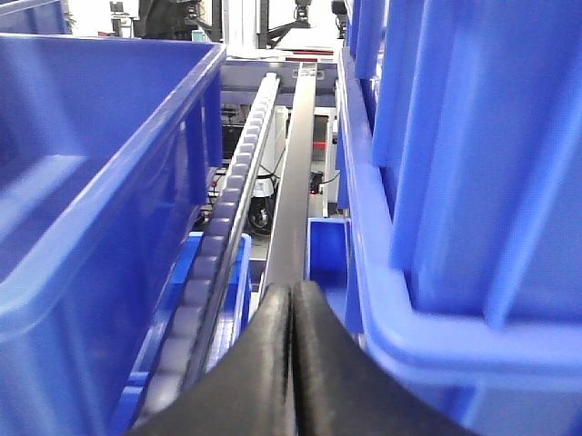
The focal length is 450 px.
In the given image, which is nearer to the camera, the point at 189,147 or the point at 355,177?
the point at 355,177

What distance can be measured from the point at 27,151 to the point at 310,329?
2.225 ft

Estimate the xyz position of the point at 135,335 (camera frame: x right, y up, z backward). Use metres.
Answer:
(-0.117, -0.100, -0.344)

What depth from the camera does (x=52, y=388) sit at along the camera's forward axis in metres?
0.219

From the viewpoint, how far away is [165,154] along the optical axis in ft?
1.259

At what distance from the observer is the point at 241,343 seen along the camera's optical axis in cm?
8.6

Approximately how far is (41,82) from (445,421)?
665mm

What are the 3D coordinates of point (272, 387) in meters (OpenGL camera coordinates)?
(-0.003, -0.029, -0.070)

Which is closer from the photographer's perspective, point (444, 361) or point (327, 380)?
point (327, 380)

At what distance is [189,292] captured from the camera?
1.385 feet

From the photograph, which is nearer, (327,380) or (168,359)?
(327,380)

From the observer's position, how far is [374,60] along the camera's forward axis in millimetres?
436

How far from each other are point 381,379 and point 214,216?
18.39 inches

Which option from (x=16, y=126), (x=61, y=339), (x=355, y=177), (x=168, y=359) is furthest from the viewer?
(x=16, y=126)

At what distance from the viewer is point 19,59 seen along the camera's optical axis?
58.2cm

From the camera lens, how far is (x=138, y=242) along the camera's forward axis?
0.332 metres

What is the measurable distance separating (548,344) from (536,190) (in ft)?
0.191

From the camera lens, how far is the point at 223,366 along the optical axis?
0.078 metres

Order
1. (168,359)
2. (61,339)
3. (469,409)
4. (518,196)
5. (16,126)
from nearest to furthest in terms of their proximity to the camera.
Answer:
(518,196) → (469,409) → (61,339) → (168,359) → (16,126)

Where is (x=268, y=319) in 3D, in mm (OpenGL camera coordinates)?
(-4, -24, -95)

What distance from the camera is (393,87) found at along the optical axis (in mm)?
251

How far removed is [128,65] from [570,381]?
1.862ft

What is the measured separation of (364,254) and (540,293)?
0.226 feet
